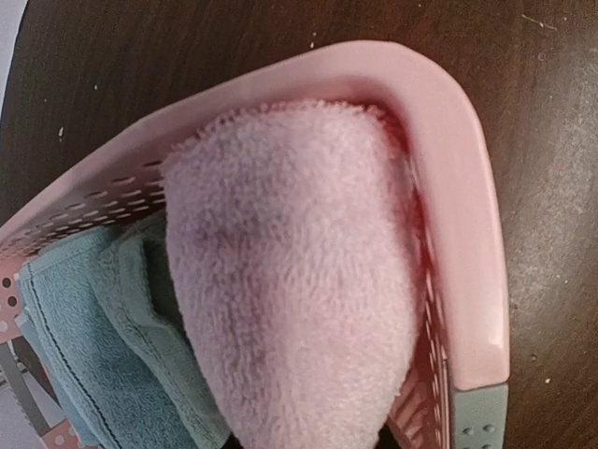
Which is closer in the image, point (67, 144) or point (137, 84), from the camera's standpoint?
point (137, 84)

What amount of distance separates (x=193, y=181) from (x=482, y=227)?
5.5 centimetres

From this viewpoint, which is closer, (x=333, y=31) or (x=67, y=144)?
(x=333, y=31)

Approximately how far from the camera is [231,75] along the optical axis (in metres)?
0.139

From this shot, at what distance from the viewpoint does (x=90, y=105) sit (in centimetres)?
17.2

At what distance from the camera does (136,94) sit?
0.517ft

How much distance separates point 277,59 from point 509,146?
0.110 metres

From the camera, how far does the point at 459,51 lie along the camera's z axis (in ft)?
0.354

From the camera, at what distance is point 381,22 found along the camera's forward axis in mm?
115

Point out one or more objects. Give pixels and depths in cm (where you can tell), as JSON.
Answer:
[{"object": "pale mint green towel", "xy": [154, 346]}, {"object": "pale blue cloth", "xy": [61, 341]}, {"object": "light pink towel", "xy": [290, 281], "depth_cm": 5.5}, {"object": "pink basket", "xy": [458, 215], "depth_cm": 4.8}]

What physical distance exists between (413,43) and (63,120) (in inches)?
9.71

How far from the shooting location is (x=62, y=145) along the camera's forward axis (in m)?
0.188

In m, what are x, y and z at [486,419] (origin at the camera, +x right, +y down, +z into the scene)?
(0.041, 0.042, 0.055)

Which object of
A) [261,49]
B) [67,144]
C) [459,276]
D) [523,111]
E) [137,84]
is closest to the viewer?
[459,276]

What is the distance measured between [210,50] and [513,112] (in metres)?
0.148

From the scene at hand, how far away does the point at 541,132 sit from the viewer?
0.104 m

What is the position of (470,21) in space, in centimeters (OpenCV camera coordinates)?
(7.1, -9.2, 10.3)

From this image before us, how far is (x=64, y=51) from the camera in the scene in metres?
0.175
